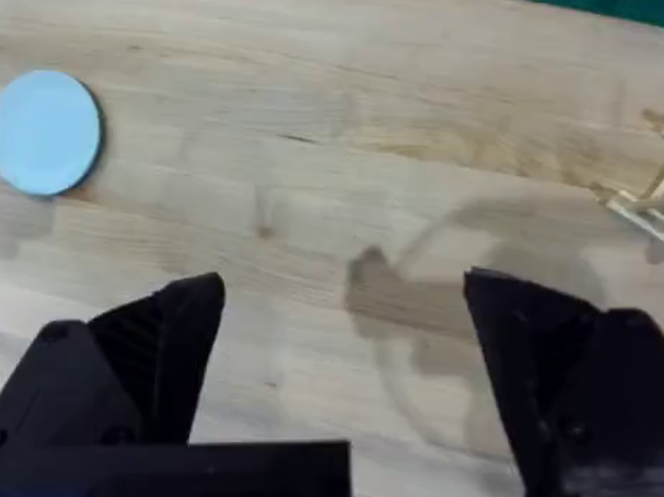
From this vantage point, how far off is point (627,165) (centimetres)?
The depth is 39.9 centimetres.
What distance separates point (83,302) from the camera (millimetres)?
About 489 millimetres.
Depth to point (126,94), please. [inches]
I'd say 18.9 inches.
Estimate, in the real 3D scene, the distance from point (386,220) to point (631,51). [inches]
The distance is about 8.9 inches.
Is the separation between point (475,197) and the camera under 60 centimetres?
yes
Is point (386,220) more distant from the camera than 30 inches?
no
